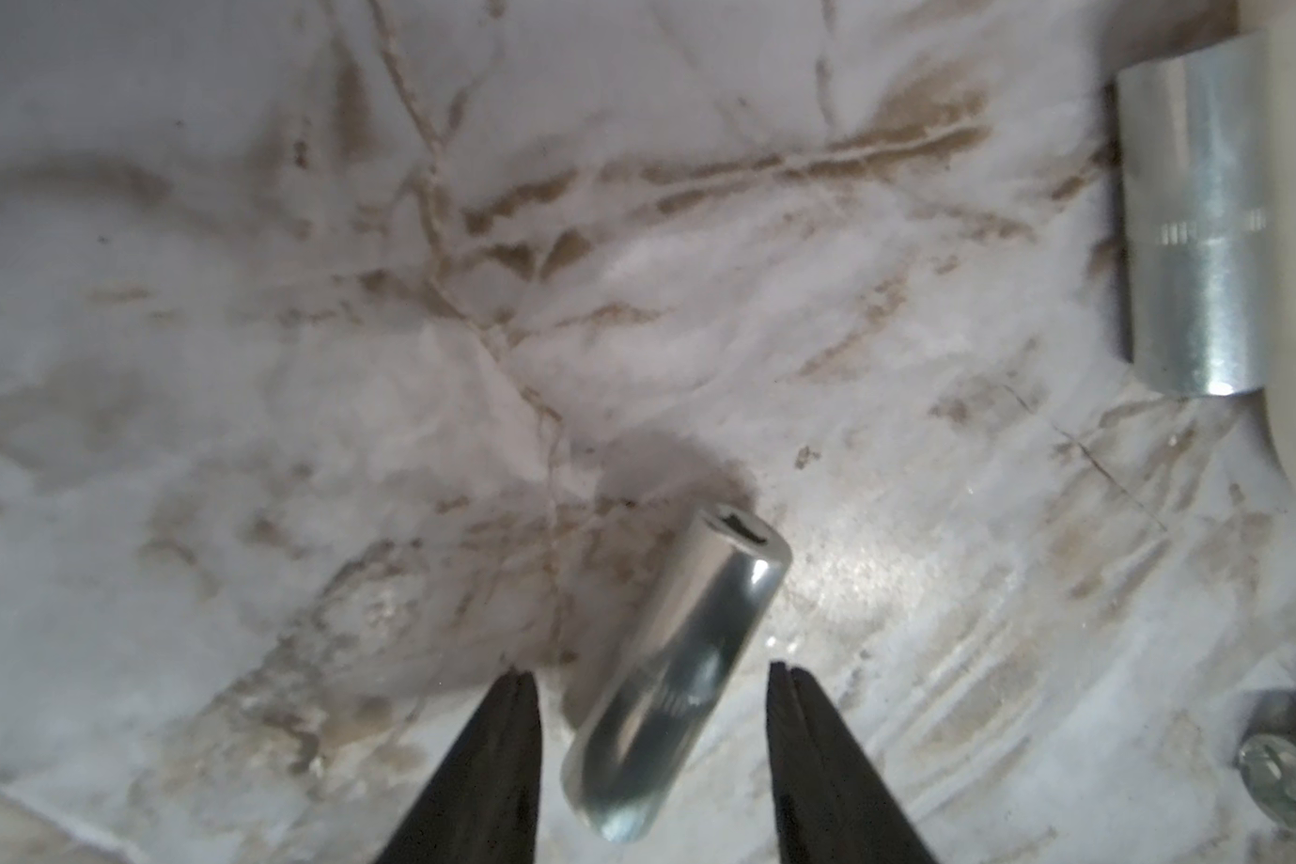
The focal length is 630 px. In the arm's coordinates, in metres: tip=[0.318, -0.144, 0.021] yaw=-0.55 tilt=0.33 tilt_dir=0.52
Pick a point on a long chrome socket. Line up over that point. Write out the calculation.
Long chrome socket: pixel (672, 665)
Going straight down, the gripper lands at: (658, 702)
Offset right in the image ≈ 0.002 m
Offset up in the image ≈ 0.006 m
Image right, in the arm's axes = (cos(yaw), sin(yaw)) = (cos(-0.55), sin(-0.55)) = (0.853, -0.523)
Image up, in the arm's axes = (-sin(yaw), cos(yaw)) = (0.523, 0.853)
Move = offset right × image right + offset up × image up = 0.002 × (0.853, -0.523) + 0.006 × (0.523, 0.853) = (0.005, 0.004) m
New position = tip + move = (0.318, -0.144) + (0.005, 0.004) = (0.323, -0.140) m
Distance to move = √(0.005² + 0.004²) = 0.006 m
Lined up before moving (within 0.02 m)? 0.006 < 0.02, so yes
